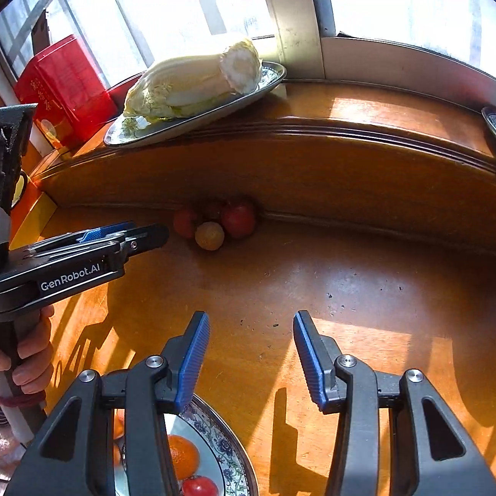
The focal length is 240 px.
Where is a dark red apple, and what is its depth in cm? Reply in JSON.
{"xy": [185, 218], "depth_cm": 21.0}
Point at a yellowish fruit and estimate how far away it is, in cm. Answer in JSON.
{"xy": [208, 235], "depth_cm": 20.0}
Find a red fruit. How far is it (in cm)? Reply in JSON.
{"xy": [238, 219], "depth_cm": 19.8}
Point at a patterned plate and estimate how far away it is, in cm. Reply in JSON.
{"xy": [128, 131], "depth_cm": 18.3}
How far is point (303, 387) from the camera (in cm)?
14.0
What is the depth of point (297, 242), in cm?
20.0
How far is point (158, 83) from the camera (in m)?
0.122
